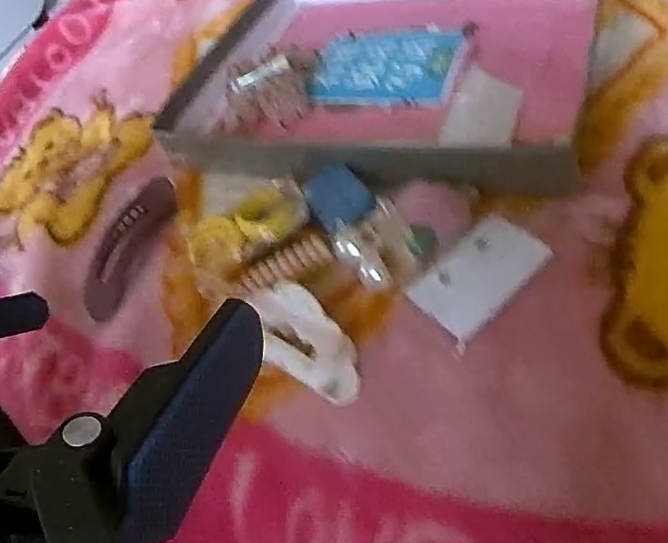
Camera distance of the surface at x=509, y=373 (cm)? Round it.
25 centimeters
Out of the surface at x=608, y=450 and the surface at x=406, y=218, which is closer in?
the surface at x=608, y=450
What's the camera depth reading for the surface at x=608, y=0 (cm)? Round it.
37 centimeters
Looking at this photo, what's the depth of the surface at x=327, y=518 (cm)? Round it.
25 centimeters
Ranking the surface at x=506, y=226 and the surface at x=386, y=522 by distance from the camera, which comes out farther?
the surface at x=506, y=226
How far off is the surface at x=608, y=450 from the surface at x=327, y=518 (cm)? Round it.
12 centimeters
